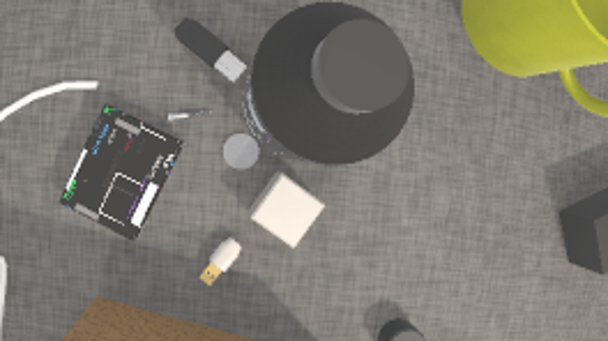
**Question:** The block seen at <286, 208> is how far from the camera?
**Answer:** Approximately 270 mm

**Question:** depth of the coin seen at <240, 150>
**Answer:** Approximately 293 mm

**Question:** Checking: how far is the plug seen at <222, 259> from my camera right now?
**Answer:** Approximately 283 mm

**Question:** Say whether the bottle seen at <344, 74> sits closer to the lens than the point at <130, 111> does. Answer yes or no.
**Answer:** Yes

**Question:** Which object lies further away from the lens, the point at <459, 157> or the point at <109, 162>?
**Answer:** The point at <459, 157>

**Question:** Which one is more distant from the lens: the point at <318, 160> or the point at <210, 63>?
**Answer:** The point at <210, 63>

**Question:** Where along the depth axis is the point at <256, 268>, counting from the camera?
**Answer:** Approximately 299 mm

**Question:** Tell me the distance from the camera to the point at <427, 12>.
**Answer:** Approximately 309 mm

